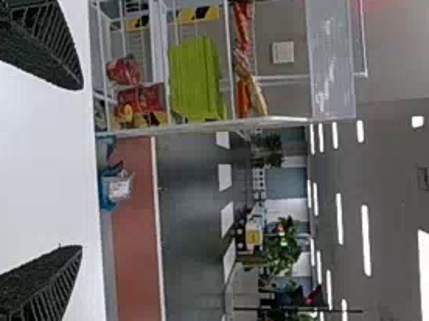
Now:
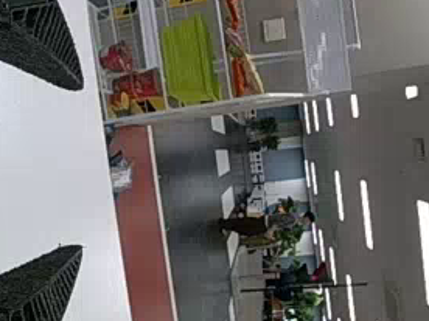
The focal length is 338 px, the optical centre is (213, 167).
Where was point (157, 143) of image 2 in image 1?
[160, 155]
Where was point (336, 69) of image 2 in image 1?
[341, 96]
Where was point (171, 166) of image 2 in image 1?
[172, 178]
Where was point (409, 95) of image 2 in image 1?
[415, 125]
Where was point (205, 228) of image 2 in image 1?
[202, 243]
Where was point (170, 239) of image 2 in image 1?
[165, 252]
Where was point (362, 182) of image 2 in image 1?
[364, 207]
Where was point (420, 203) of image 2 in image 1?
[421, 234]
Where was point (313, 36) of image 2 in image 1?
[320, 62]
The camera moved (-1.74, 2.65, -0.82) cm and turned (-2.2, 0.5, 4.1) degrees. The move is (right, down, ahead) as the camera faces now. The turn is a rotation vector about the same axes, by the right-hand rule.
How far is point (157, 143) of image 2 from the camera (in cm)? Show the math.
Match in image 1: (160, 155)
Lens distortion: small
Corrected for the turn = (160, 155) rotated by (2.2, -0.5, -4.1) degrees = (156, 146)
Disparity in y = 146 - 143 = 3 px, too small to triangulate
Depth by eye: about 346.0 cm
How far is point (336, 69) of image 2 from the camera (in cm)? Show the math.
Match in image 1: (341, 96)
Lens distortion: small
Corrected for the turn = (341, 96) rotated by (2.2, -0.5, -4.1) degrees = (333, 74)
Disparity in y = 74 - 69 = 5 px, too small to triangulate
Depth by eye: about 153.4 cm
